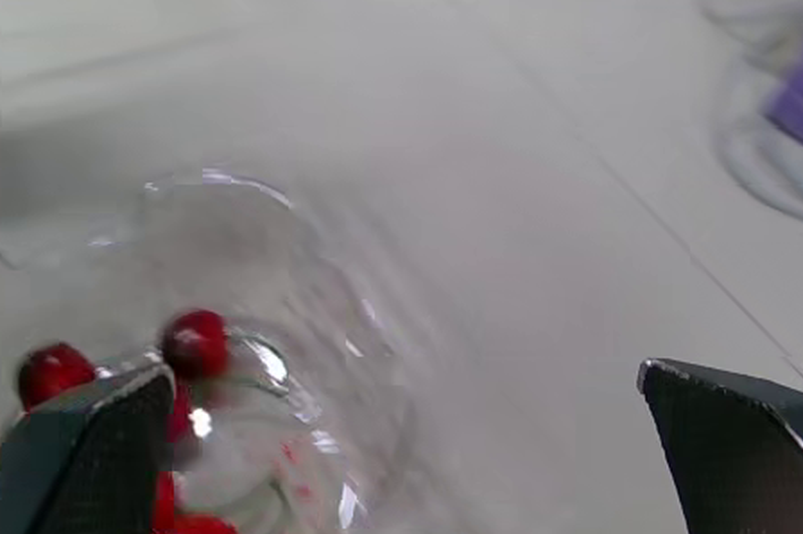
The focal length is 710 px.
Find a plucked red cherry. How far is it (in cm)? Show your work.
Pixel: (52, 368)
Endpoints: (18, 386), (83, 356)
Apparent span = √((83 − 18)² + (386 − 356)²) = 72 px
Physical span ≈ 2.6 cm
Distance from the camera = focal length × physical span ÷ apparent span = 710 × 2.6 ÷ 72 = 25.6 cm
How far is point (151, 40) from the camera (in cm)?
42.9
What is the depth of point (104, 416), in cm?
7.6
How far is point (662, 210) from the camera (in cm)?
36.0
